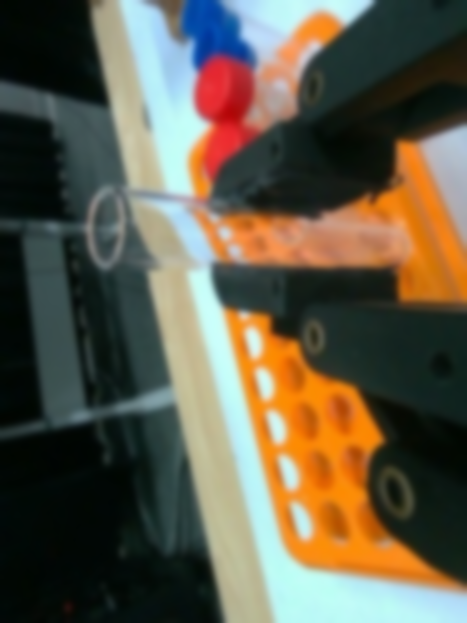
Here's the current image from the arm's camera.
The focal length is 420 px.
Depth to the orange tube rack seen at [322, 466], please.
Somewhere near 21 cm.
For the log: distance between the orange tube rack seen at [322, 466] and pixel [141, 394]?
The distance is about 164 cm.
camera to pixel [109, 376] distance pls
197 cm.
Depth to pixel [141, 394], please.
I'd say 177 cm.
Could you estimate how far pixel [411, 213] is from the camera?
The camera is 16 cm from pixel [411, 213].
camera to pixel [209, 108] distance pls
Looks like 13 cm.
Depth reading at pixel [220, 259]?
Maybe 8 cm.
